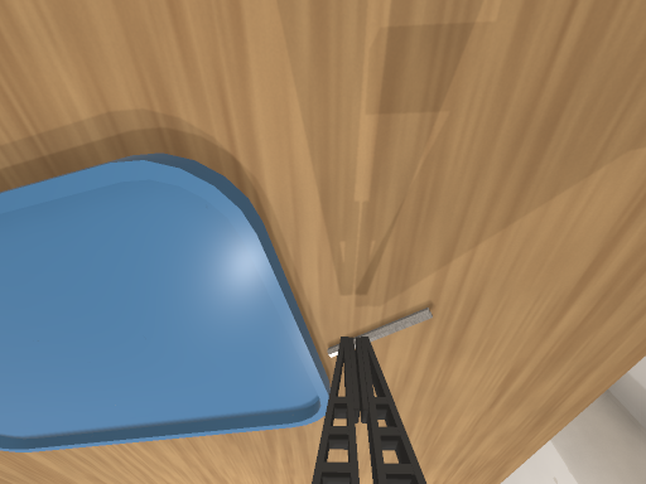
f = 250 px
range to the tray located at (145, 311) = 13 cm
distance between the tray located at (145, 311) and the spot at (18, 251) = 6 cm
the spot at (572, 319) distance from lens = 13 cm
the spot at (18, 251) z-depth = 11 cm
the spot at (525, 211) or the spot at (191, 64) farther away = The spot at (525, 211)
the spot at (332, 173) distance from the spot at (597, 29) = 8 cm
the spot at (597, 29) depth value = 7 cm
